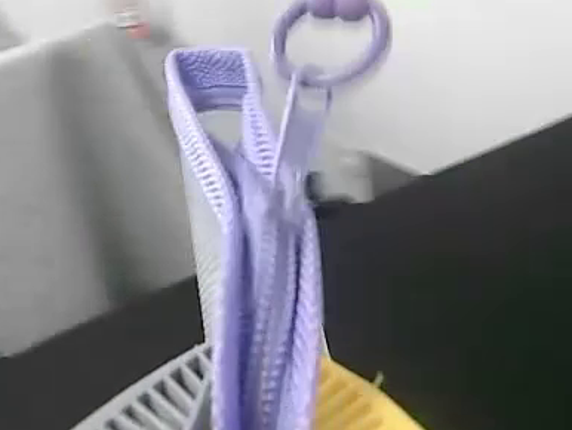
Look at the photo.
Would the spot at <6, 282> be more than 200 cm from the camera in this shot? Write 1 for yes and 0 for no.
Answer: 0
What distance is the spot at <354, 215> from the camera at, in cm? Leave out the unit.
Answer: 70.3
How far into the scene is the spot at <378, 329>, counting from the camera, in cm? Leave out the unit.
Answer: 53.9
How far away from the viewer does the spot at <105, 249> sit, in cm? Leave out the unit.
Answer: 70.4
